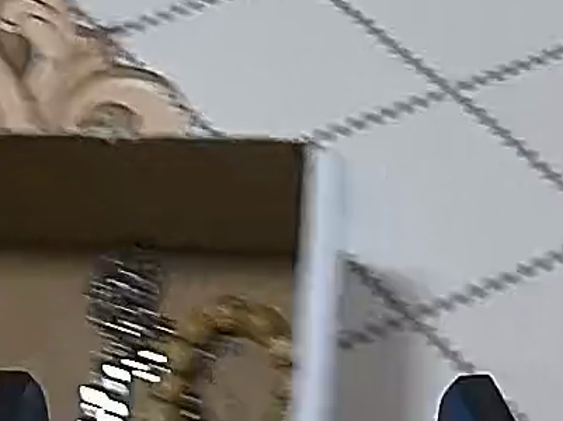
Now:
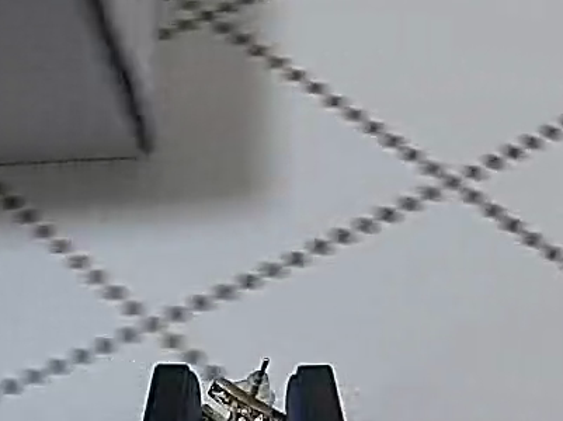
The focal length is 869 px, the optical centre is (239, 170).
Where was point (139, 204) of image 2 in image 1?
out of view
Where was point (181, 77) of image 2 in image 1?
out of view
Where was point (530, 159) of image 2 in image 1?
out of view
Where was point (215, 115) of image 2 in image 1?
out of view
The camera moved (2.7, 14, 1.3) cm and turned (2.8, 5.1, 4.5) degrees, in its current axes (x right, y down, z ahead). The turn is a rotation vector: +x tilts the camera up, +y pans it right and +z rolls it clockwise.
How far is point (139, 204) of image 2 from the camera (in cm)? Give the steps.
In image 1: out of view, so can't triangulate
Estimated depth ≈ 16.6 cm
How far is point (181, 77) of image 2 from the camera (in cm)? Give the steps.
In image 1: out of view, so can't triangulate
Estimated depth ≈ 17.7 cm
